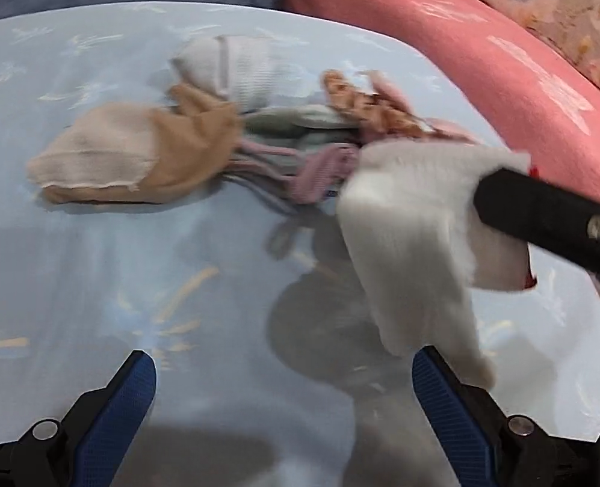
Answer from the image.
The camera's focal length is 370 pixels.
[INFO] point (147, 420) range from camera (centimeters): 11.6
[INFO] farther object (point (123, 41) | point (576, 407)): point (123, 41)
[INFO] depth to point (50, 139) (centimeters): 17.4
[INFO] camera-to-point (100, 237) distance (centimeters): 15.2
[INFO] depth reading for point (105, 37) (centimeters): 25.1
[INFO] point (484, 344) camera range (centimeters): 18.1
